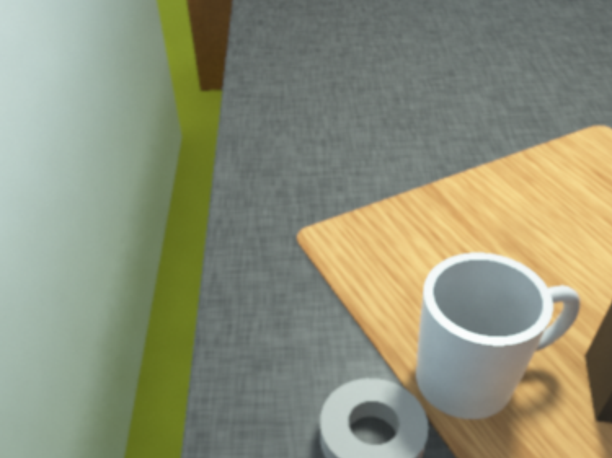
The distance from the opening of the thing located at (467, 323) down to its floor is 0.080 metres.
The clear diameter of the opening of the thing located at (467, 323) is 0.063 metres.
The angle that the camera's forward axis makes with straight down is 48 deg.
